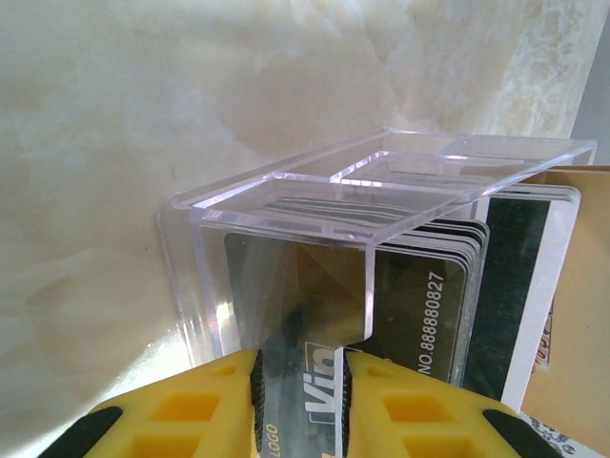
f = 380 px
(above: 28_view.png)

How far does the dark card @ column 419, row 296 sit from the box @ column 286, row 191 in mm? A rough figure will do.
They're about 46 mm apart.
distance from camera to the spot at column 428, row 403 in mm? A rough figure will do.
70 mm from the camera.
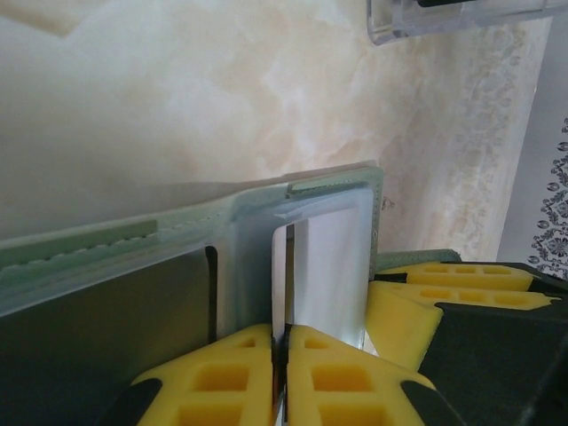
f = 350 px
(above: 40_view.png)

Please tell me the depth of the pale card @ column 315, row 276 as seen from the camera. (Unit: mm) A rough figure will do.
Around 118 mm.
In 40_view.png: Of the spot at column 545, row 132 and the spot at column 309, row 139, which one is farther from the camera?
The spot at column 545, row 132 is further.
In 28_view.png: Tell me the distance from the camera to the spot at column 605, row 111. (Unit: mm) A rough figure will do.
It's 446 mm away.
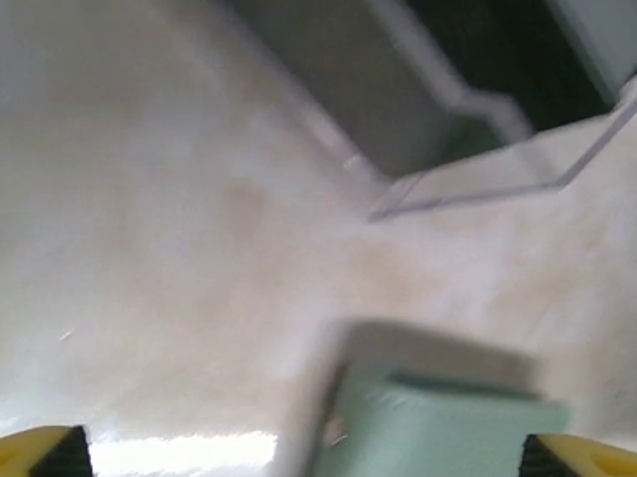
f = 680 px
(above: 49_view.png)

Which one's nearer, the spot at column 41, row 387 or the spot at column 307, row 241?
The spot at column 41, row 387 is closest.
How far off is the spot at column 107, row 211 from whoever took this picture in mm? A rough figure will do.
I'd say 134 mm.
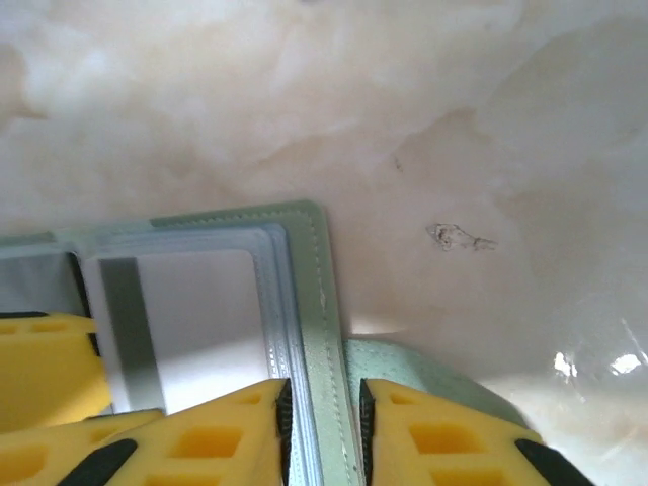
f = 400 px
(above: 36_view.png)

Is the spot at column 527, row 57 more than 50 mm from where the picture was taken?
Yes.
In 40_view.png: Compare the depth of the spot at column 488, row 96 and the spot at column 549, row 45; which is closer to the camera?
The nearer one is the spot at column 488, row 96.
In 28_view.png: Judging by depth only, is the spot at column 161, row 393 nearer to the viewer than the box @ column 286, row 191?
Yes.
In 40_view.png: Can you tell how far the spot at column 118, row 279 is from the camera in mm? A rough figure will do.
Roughly 65 mm.
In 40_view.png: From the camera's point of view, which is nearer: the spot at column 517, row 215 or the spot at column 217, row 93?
The nearer one is the spot at column 217, row 93.
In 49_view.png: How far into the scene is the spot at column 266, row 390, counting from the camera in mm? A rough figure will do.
Approximately 160 mm.
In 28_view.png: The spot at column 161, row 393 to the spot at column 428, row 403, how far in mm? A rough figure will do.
approx 50 mm
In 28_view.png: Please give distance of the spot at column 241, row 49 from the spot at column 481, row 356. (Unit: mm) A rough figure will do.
Best guess: 102 mm.
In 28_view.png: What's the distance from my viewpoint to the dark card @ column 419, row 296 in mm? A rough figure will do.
It's roughly 78 mm from the lens.
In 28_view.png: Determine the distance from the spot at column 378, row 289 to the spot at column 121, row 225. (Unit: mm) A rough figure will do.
Estimated: 57 mm.
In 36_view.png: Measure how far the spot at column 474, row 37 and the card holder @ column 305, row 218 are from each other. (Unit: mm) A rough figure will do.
I get 59 mm.
